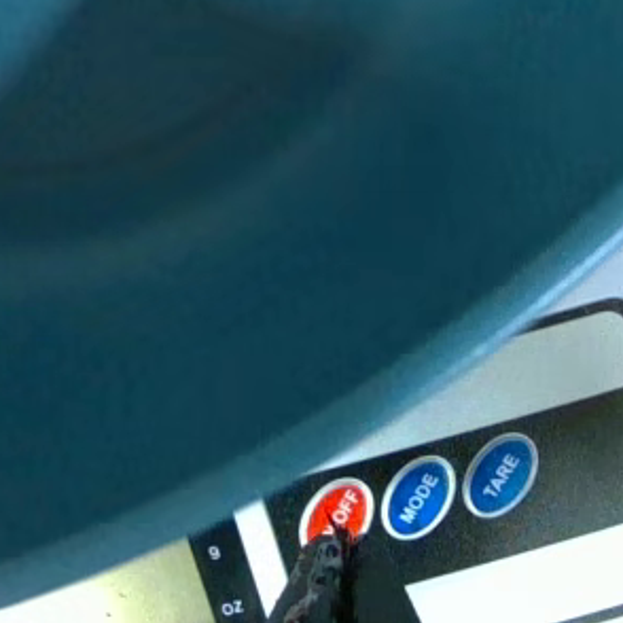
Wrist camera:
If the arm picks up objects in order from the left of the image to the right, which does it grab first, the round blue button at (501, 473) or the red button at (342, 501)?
the red button

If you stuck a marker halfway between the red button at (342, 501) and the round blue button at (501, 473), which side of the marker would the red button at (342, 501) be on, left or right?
left

